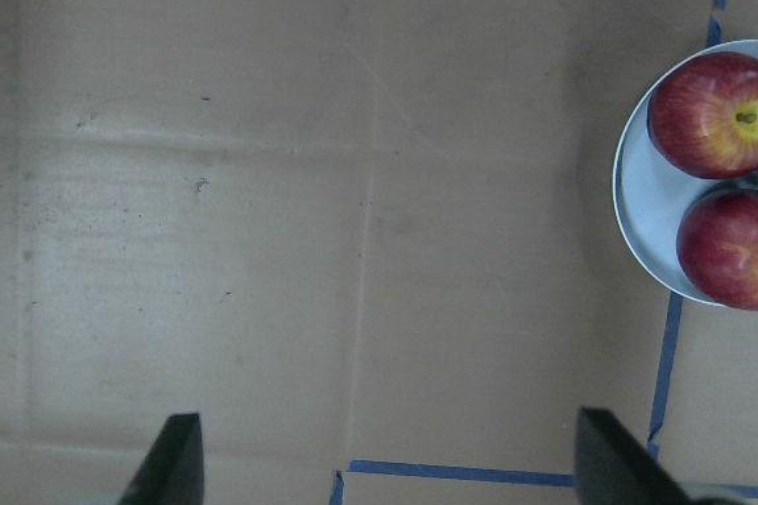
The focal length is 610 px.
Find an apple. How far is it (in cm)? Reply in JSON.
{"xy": [704, 106], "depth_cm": 36.1}
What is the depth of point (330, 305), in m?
0.45
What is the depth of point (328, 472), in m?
0.47
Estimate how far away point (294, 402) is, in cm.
46.0
